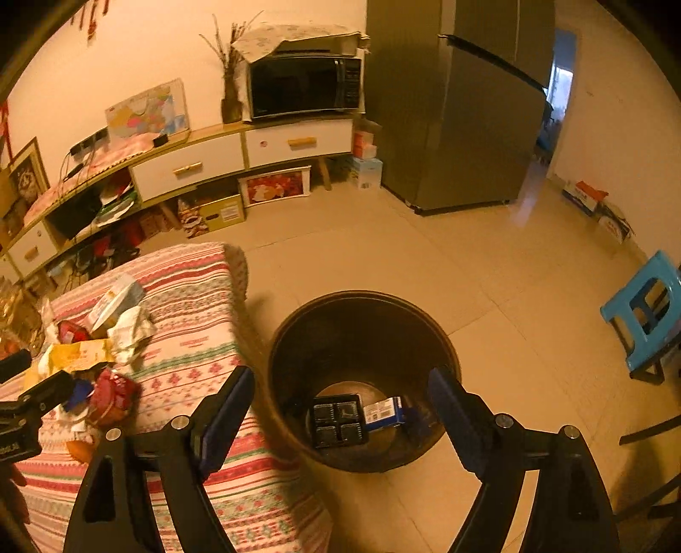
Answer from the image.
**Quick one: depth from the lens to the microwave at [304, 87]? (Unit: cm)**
Around 72.9 centimeters.

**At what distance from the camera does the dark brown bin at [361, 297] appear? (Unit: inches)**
Somewhere near 15.4 inches.

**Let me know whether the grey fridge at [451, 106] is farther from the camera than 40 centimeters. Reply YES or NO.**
YES.

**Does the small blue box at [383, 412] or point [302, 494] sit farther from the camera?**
It would be the small blue box at [383, 412].

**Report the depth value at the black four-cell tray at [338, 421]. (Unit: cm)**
51.4 centimeters or so.

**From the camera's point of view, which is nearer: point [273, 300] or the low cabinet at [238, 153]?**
Looks like point [273, 300].

